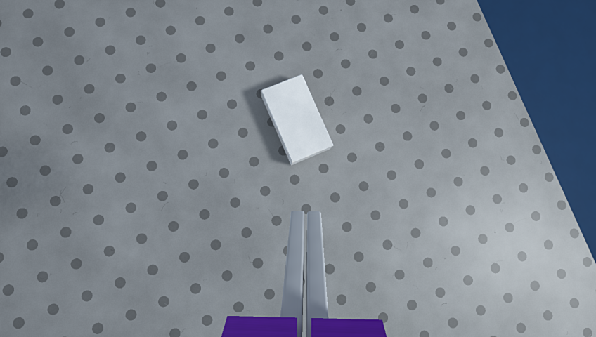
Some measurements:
(1) How far left/right must the TCP travel to sit in line with the box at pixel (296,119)?
Solution: 1.0 cm left or so.
(2) Robot, how far forward along the tool axis is the box from your fingertips?
Solution: Approximately 21.9 cm.
(3) For the tool to point directly at pixel (8,88), does it move up or down in the camera picture?
Solution: Up, as the camera sees it.
(4) Move the end effector until it points at pixel (312,109) — how far in each direction, sideways and vertical?
Solution: I'd say 0.5 cm right and 0.4 cm up.
(5) How far does the arm still need to advance before the fingertips are even with pixel (95,253)?
Solution: Still 16.2 cm.
(6) Which way, up or down in its own camera frame, should the end effector shift to point directly at pixel (95,253)?
Solution: Looks like down.
(7) What's the lateral misalignment of pixel (8,88) relative to the jaws?
Solution: That's 30.3 cm left.
(8) Is pixel (95,253) on the gripper's right or left side?
Solution: Should be left.
